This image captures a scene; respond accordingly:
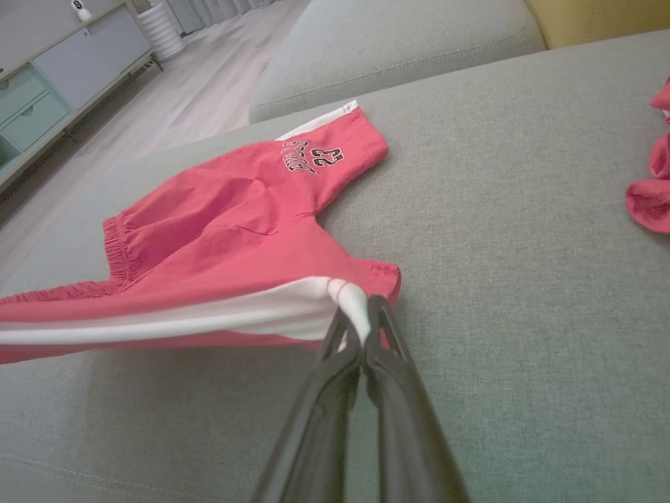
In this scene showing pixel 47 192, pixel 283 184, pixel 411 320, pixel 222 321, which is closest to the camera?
pixel 222 321

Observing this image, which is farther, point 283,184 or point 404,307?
point 283,184

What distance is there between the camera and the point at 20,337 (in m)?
0.17

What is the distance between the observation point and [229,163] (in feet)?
1.25

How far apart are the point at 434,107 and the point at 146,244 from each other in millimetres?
313

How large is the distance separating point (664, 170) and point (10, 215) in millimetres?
2587

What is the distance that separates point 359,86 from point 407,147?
0.35 metres

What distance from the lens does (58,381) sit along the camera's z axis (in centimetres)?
31.7

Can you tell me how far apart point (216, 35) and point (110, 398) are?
365.8 cm

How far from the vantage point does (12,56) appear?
2239mm

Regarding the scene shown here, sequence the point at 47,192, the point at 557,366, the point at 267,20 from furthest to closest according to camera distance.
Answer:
the point at 267,20 > the point at 47,192 > the point at 557,366

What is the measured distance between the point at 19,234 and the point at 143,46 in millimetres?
1881

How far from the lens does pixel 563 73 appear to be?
1.089 ft

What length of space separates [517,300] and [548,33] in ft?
1.90

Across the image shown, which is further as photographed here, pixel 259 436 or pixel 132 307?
pixel 259 436

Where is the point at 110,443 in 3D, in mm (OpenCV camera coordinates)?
(-173, 148, 260)

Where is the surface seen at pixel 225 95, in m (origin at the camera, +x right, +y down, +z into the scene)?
(-0.594, -0.845, 1.976)

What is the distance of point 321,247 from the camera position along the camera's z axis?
0.777 feet

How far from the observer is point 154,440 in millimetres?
247

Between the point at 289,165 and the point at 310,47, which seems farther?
the point at 310,47

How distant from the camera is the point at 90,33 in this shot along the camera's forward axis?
94.11 inches

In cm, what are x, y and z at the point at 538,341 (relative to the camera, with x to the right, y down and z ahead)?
(11.5, 5.0, 18.2)

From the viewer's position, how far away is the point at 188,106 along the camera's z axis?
2055mm
